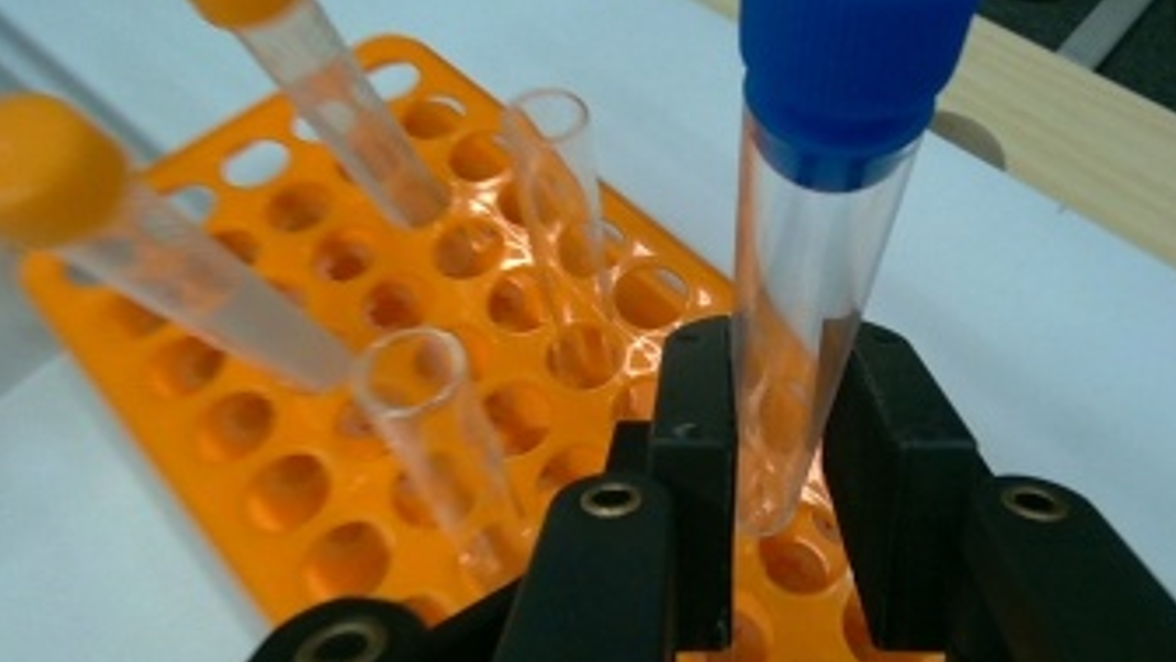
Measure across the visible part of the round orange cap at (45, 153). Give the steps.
Actual size ≈ 2.2 cm
Edges: (45, 96), (45, 246)
Size in the image = 246 − 96 = 150 px
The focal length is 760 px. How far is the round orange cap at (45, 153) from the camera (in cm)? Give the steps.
Depth = focal length × actual size / size in the image = 760 × 2.2 / 150 = 11.1 cm
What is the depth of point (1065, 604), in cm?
5.5
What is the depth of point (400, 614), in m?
0.061
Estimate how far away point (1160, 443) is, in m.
0.222
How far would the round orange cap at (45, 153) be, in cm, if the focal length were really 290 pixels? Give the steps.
Depth = focal length × actual size / size in the image = 290 × 2.2 / 150 = 4.3 cm
